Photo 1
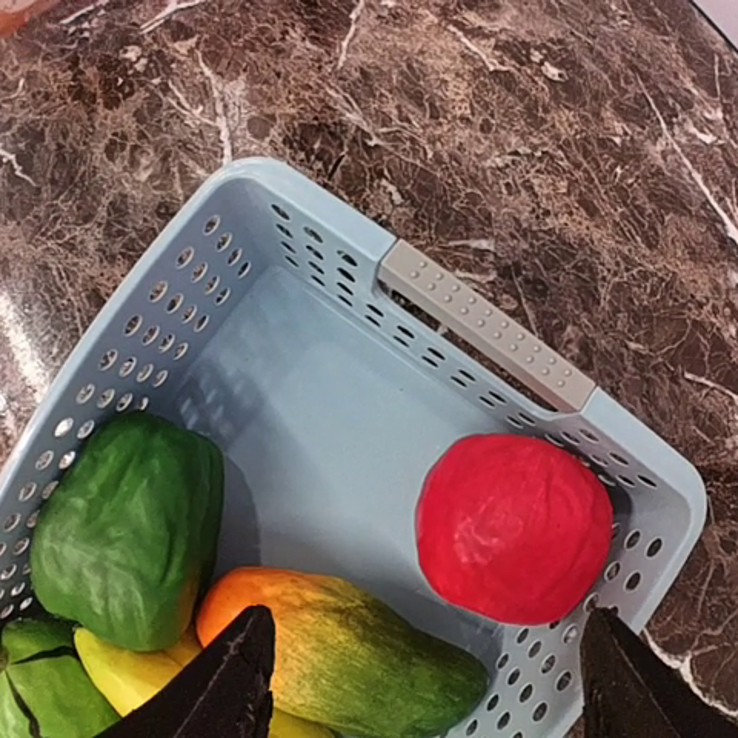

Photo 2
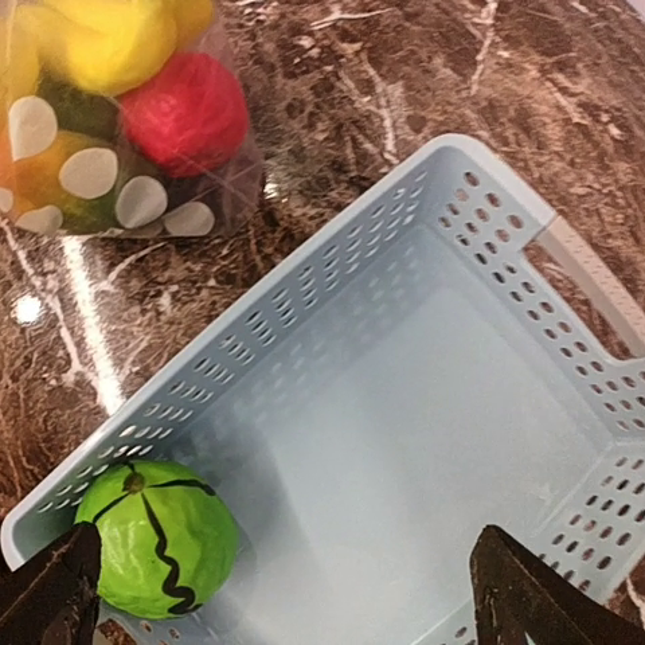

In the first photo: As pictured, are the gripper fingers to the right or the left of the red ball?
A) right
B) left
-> B)
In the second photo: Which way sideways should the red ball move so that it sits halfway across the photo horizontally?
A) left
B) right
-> B)
